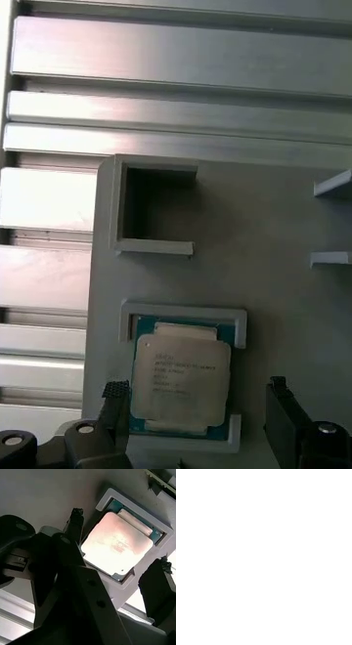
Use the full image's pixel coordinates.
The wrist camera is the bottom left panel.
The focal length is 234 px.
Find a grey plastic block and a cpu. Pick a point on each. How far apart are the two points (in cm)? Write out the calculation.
Grey plastic block: at (30, 471), depth ≈ 16.0 cm
Cpu: at (117, 544), depth ≈ 17.3 cm
Difference in the image plane ≈ 7.9 cm
Depth difference = 17.3 − 16.0 = 1.3 cm
Straight-line distance = √(difference in the image plane² + depth difference²) = √(7.9² + 1.3²) = 8.0 cm
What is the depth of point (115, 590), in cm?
21.3
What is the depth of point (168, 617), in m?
0.114
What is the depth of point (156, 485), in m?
0.151
